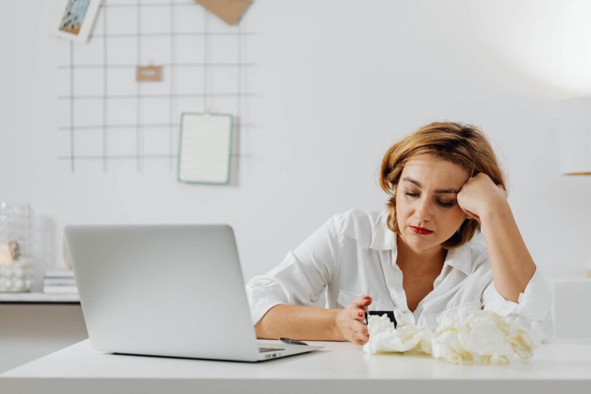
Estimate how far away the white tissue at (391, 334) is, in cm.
97.0
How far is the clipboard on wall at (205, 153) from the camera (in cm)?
265.6
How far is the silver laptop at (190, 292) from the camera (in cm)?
90.8
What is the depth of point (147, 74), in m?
2.688
